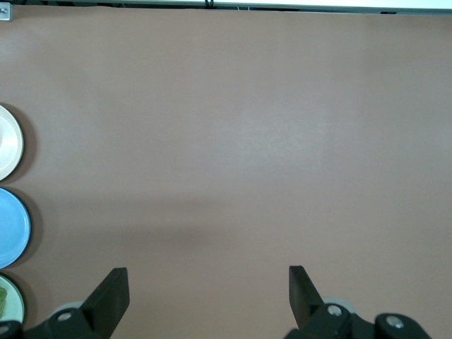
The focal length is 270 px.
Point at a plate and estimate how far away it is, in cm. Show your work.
Position in the image: (15, 219)
Edge pixels: (15, 196), (15, 260)
Size in the image = 260 - 196 = 64 px
Actual size ≈ 14.7 cm
Depth = focal length × actual size / size in the image = 270 × 14.7 / 64 = 62.0 cm
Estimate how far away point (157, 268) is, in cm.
65.0
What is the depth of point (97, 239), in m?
0.649
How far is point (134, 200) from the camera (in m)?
0.647
